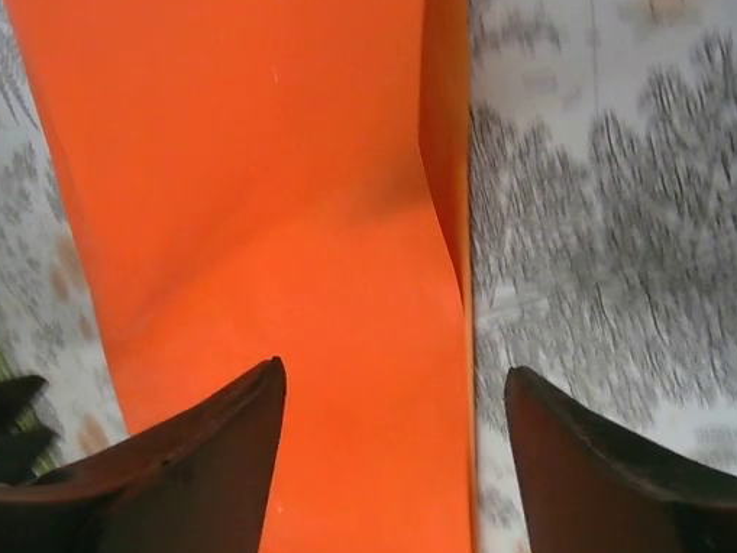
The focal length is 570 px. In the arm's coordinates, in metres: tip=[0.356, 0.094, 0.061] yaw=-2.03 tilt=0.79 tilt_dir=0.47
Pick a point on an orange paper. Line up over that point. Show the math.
Orange paper: at (241, 110)
Going straight down, the gripper lands at: (486, 316)
Offset right in the image ≈ -0.106 m
Offset up in the image ≈ 0.057 m
Image right, in the arm's axes = (cos(yaw), sin(yaw)) = (cos(-2.03), sin(-2.03)) = (-0.443, -0.896)
Image up, in the arm's axes = (-sin(yaw), cos(yaw)) = (0.896, -0.443)
Move = offset right * image right + offset up * image up = -0.106 * (-0.443, -0.896) + 0.057 * (0.896, -0.443) = (0.098, 0.070) m
New position = tip + move = (0.356, 0.094) + (0.098, 0.070) = (0.454, 0.164) m
Length of the move = sqrt(0.098^2 + 0.070^2) = 0.120 m
Already lined up (within 0.02 m)? 0.120 >= 0.02, so no
